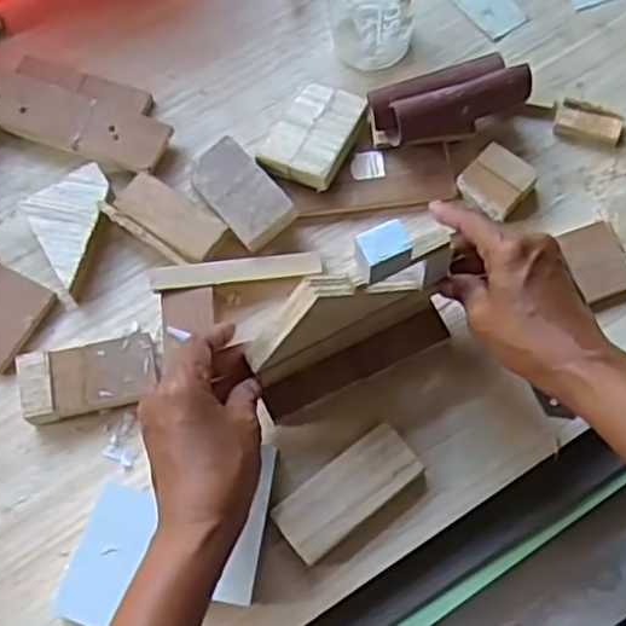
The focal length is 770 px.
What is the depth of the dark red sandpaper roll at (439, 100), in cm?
54.6
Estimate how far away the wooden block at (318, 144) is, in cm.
55.2
